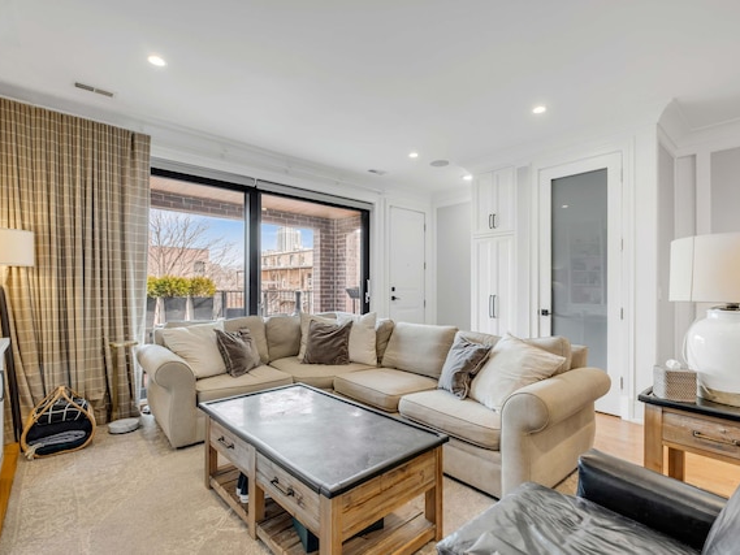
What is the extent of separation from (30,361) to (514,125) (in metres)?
4.32

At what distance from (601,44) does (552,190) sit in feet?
5.59

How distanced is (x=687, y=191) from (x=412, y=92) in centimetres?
290

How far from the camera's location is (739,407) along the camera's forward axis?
56.1 inches

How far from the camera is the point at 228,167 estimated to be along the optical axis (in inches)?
157

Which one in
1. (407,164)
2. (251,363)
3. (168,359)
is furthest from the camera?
(407,164)

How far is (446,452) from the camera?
7.17ft

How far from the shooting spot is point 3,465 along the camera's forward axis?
2350mm

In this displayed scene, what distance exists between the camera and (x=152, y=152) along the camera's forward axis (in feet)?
11.6

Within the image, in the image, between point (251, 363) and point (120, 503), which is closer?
point (120, 503)

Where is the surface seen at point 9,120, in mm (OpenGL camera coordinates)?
(-2601, 1137, -2827)

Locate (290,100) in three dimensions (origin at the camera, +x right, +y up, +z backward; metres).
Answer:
(-0.62, 1.38, -3.03)

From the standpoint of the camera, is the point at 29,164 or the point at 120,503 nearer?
the point at 120,503

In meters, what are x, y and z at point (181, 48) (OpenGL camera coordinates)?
(-1.14, 1.39, -2.36)

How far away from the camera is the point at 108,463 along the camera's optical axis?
2.46 meters

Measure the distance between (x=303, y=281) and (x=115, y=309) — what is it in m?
2.10

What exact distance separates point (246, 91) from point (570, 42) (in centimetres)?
219

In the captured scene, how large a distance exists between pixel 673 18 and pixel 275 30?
85.0 inches

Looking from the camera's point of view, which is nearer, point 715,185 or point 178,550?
point 178,550

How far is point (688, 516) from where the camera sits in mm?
1092

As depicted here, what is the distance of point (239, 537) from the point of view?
5.68 ft

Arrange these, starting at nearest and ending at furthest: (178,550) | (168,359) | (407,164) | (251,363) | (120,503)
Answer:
(178,550)
(120,503)
(168,359)
(251,363)
(407,164)

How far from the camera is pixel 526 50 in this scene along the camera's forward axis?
2.32 metres
